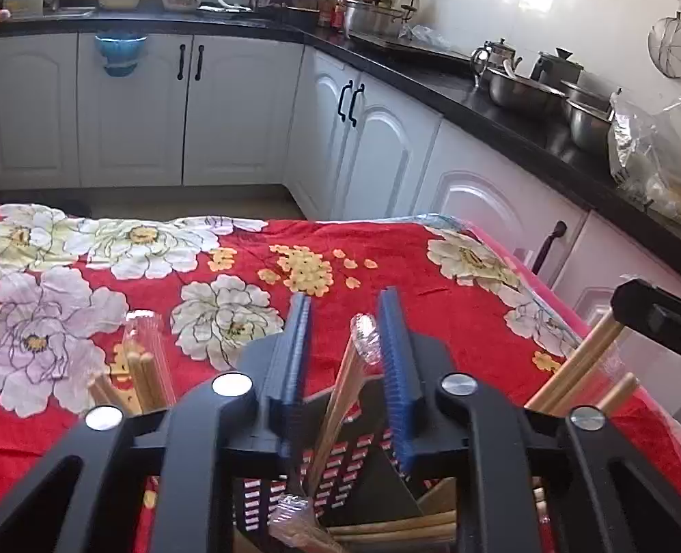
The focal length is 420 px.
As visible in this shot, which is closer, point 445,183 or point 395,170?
point 445,183

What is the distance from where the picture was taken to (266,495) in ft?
0.637

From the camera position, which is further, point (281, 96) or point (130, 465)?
point (281, 96)

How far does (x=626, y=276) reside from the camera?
0.488 metres

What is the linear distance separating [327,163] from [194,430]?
4.263 feet

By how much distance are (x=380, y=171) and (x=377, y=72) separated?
0.250 metres

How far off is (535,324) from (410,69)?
2.382ft

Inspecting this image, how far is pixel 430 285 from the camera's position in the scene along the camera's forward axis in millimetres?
504

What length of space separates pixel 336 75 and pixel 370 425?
1.203 m

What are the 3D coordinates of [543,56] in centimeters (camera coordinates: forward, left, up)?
(92.9, -55.7, 57.4)

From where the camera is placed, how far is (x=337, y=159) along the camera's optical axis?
1251 mm

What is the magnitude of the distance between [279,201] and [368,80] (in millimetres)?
730

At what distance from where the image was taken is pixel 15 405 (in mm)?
252

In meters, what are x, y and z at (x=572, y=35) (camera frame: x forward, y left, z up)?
(0.962, -0.701, 0.688)

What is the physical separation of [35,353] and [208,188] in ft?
4.552

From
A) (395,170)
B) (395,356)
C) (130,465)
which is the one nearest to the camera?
(130,465)

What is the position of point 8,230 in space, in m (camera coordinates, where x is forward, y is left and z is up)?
(0.371, 0.380, 0.035)

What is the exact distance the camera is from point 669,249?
40.5 cm

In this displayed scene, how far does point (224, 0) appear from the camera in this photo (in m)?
1.522

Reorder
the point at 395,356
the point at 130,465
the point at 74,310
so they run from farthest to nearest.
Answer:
the point at 74,310, the point at 395,356, the point at 130,465

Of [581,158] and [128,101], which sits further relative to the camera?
[128,101]

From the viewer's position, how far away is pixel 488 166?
2.311ft

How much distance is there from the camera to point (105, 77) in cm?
112.9
